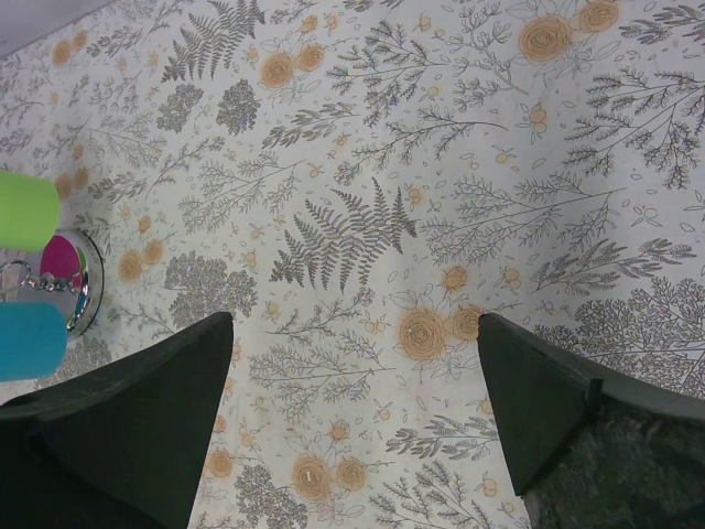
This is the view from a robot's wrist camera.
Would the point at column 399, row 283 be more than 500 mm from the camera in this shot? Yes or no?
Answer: no
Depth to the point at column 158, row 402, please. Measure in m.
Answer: approximately 0.095 m
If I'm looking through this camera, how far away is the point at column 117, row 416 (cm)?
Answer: approximately 7.9 cm
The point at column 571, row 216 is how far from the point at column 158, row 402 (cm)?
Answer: approximately 32.6 cm
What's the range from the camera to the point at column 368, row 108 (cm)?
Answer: approximately 41.2 cm
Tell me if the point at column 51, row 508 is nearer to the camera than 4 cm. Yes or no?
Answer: no
